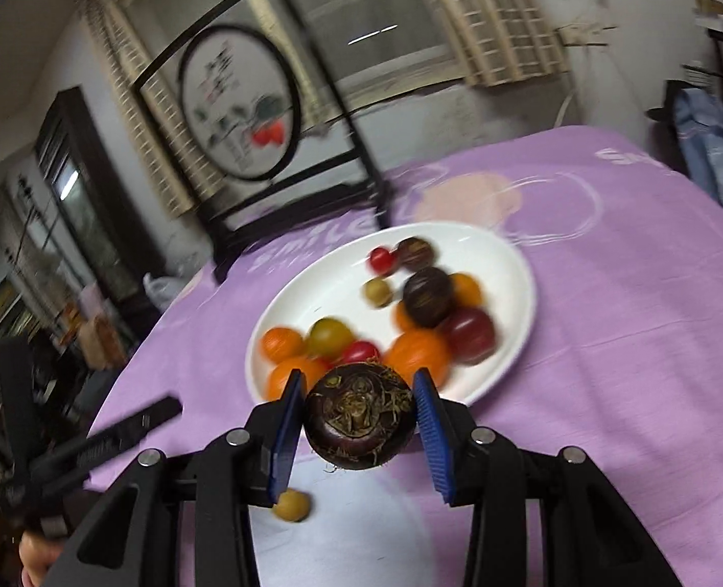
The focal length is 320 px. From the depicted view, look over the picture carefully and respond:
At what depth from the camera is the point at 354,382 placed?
10.3 cm

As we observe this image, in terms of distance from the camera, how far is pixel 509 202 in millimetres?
336

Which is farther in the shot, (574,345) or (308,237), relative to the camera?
(308,237)

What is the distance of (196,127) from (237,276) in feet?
0.998

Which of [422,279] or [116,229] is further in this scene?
[116,229]

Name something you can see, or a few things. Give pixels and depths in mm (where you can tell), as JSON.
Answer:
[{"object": "green tomato", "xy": [331, 336], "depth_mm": 242}, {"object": "white oval plate", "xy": [469, 250], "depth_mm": 288}, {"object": "small yellow-green fruit", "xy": [291, 506], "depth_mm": 162}, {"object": "black-framed round painted screen", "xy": [239, 102], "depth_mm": 399}, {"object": "dark water chestnut", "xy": [360, 424]}]

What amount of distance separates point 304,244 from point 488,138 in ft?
2.612

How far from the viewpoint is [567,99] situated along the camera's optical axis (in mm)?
716

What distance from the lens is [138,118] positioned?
823 mm

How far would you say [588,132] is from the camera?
384 mm

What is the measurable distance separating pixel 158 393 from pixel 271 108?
42.8cm

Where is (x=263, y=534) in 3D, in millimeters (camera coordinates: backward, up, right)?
(-161, -165, -67)

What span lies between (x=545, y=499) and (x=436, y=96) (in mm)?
1076

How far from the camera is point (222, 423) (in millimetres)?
261

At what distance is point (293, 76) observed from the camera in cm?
33.4

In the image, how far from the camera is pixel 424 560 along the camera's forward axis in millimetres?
120

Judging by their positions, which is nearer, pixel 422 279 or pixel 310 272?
pixel 422 279

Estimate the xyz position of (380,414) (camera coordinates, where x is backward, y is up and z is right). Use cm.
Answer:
(-9.6, -3.9, 0.6)
